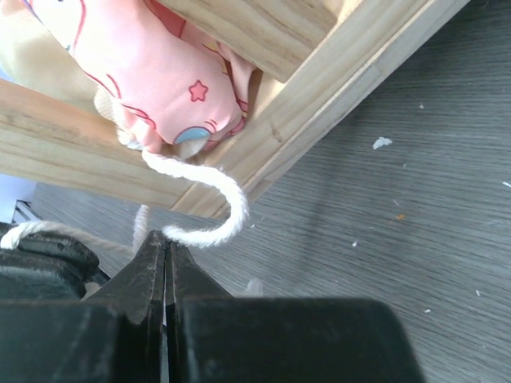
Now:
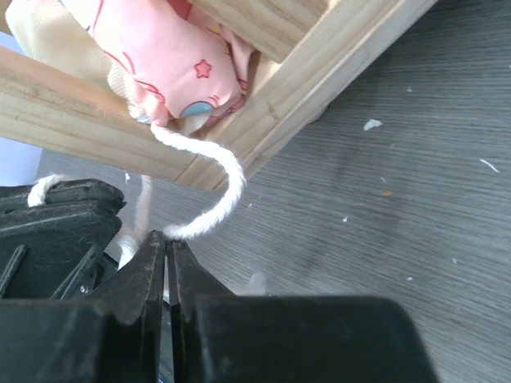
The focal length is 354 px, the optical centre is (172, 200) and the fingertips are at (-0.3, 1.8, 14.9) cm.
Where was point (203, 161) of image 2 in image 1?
[202, 187]
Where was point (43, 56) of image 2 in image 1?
[24, 76]
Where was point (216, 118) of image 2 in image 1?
[215, 142]
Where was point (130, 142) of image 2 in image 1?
[119, 170]
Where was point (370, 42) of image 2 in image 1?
[382, 58]
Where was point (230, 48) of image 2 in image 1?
[229, 67]
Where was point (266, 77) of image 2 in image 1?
[269, 97]
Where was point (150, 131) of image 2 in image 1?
[142, 158]
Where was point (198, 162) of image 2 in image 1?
[196, 188]
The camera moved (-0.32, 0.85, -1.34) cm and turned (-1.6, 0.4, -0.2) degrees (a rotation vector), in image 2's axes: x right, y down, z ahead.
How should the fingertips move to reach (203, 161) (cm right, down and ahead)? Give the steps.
Same point in image 1: (202, 187)
Lens distortion: small
Corrected for the turn = (202, 187) rotated by (1.6, -0.4, 0.2) degrees = (200, 177)
Disparity in y = 177 - 161 = 16 px
Pixels from centre = 177 - 200 = -23 px
Depth = (focal length * move down - pixels from centre * move ahead) / disparity = (354 * 0.85 - (-23) * (-1.34)) / 16 = (300.9 - 30.82) / 16 = 270.08 / 16 = 16.9 cm
Right of the camera = (x - centre x) * depth / focal length = (203 - 172) * 16.9 / 354 = 1.5 cm
Down from the camera = (y - centre y) * depth / focal length = (161 - 200) * 16.9 / 354 = -1.9 cm
From the fingertips = (right, down, depth) - fingertips = (1.5, -1.9, 16.9) - (-0.3, 1.8, 14.9) = (1.8, -3.7, 2.0) cm
Between the fingers? no
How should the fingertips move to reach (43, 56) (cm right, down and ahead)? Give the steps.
Same point in image 1: (24, 76)
Lens distortion: small
Corrected for the turn = (24, 76) rotated by (1.6, -0.4, 0.2) degrees = (20, 64)
Disparity in x = 20 - 43 = -23 px
Pixels from centre = 20 - 172 = -152 px
Depth = (focal length * move right - pixels from centre * move ahead) / disparity = (354 * (-0.32) - (-152) * (-1.34)) / (-23) = (-113.28 - 203.68) / (-23) = -316.96 / (-23) = 13.8 cm
Right of the camera = (x - centre x) * depth / focal length = (43 - 172) * 13.8 / 354 = -5.0 cm
Down from the camera = (y - centre y) * depth / focal length = (56 - 200) * 13.8 / 354 = -5.6 cm
From the fingertips = (right, down, depth) - fingertips = (-5.0, -5.6, 13.8) - (-0.3, 1.8, 14.9) = (-4.7, -7.4, -1.1) cm
Between the fingers? no
